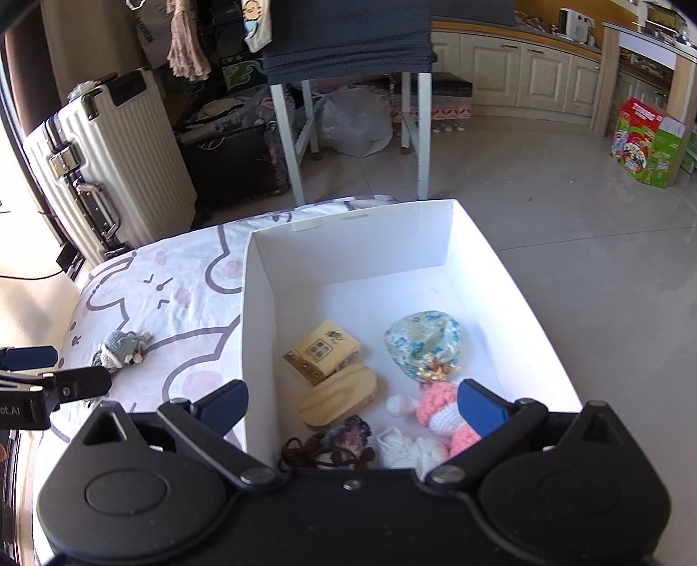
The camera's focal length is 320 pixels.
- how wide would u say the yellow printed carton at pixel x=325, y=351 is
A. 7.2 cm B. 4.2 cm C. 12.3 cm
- A. 7.2 cm
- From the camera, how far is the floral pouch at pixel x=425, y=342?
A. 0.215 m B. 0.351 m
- B. 0.351 m
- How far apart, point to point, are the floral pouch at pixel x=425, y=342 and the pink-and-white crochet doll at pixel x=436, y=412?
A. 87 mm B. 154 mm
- A. 87 mm
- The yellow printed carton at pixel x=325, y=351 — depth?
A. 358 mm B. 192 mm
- A. 358 mm
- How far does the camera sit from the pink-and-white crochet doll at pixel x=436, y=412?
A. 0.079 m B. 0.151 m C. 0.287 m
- C. 0.287 m
